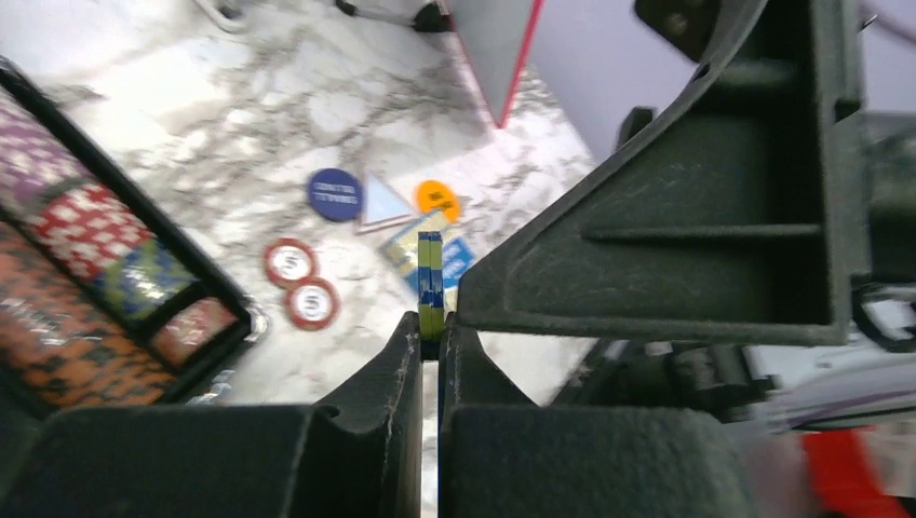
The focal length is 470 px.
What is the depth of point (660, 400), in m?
0.46
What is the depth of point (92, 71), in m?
0.30
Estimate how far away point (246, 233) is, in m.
0.33
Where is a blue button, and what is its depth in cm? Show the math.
Location: (332, 189)
Endpoints: (307, 195), (362, 195)
Size in the image = 362 − 307 = 55 px
Real size ≈ 4.4 cm
Distance = focal length × real size ÷ size in the image = 470 × 4.4 ÷ 55 = 37.6 cm
